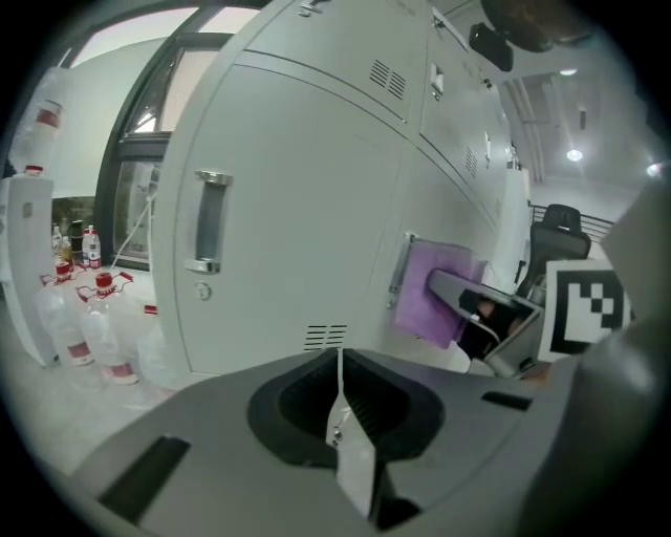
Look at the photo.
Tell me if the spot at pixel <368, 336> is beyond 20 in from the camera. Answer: No
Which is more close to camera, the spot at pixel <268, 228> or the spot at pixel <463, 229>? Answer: The spot at pixel <268, 228>
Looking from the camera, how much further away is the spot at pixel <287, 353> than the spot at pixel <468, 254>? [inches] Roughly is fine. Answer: 3 in
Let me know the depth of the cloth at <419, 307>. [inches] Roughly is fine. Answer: 7 in
